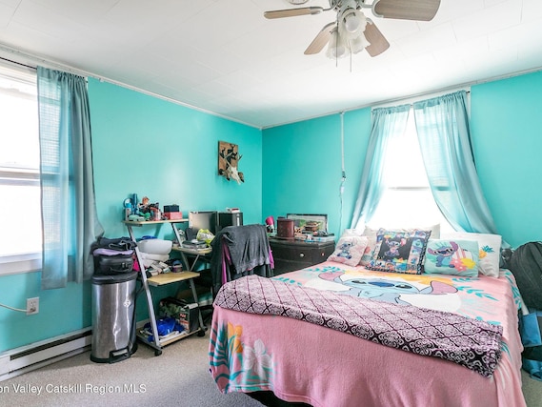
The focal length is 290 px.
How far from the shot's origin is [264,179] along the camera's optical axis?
4.53 meters

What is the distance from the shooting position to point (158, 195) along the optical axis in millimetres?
3174

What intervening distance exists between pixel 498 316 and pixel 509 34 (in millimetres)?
1901

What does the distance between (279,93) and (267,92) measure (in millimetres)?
137

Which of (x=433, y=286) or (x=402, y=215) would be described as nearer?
(x=433, y=286)

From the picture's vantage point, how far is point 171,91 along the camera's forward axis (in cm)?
309

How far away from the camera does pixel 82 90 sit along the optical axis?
8.37ft

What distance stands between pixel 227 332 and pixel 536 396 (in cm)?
205

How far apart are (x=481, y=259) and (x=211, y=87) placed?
2943 mm

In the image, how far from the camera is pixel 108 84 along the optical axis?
279 centimetres

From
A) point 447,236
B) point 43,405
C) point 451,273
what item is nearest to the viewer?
point 43,405

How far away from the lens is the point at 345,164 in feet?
12.1

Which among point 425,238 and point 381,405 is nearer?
point 381,405

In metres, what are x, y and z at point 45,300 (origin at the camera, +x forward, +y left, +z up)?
(2.39, 1.85, -0.79)

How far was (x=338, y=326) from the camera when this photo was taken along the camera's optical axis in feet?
4.27

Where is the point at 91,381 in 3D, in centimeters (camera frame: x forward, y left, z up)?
(209, 128, -127)

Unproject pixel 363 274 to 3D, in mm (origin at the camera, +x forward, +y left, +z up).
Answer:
(2422, -773, -588)

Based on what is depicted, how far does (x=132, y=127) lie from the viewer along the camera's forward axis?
117 inches

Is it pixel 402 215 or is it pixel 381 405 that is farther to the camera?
pixel 402 215

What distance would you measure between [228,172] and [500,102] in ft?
9.91

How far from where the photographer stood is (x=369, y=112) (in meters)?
3.51

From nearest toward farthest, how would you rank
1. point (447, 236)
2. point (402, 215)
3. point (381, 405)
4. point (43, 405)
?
1. point (381, 405)
2. point (43, 405)
3. point (447, 236)
4. point (402, 215)

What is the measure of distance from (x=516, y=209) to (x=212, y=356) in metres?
2.87
